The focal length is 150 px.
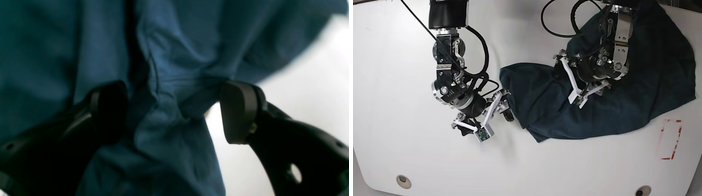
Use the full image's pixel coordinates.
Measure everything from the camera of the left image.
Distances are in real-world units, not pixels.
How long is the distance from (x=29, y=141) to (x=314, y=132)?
106 mm

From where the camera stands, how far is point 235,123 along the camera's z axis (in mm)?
80

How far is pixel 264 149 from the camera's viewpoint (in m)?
0.073

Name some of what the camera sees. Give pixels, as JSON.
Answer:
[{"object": "T-shirt", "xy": [168, 68]}]

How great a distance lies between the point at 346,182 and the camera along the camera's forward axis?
4.4 centimetres

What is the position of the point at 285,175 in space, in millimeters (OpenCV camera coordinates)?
(47, 33, 64)

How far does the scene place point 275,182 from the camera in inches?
2.69

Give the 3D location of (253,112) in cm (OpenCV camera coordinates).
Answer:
(3.8, 0.6, 7.3)

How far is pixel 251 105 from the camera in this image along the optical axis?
0.238 ft

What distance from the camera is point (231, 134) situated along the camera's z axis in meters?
0.084

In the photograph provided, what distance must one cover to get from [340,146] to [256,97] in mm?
34

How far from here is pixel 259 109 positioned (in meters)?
0.073

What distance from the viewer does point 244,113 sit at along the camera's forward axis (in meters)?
0.073
